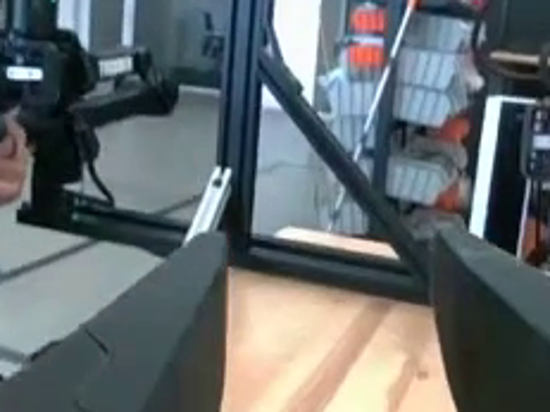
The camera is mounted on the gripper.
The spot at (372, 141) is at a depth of two hundred eighty-nine centimetres.
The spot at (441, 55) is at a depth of two hundred eighty-nine centimetres.
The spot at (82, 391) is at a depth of six centimetres.
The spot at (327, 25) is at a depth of four hundred sixty-one centimetres.
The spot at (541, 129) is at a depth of fifty-eight centimetres.
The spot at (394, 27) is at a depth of two hundred eighty-two centimetres.
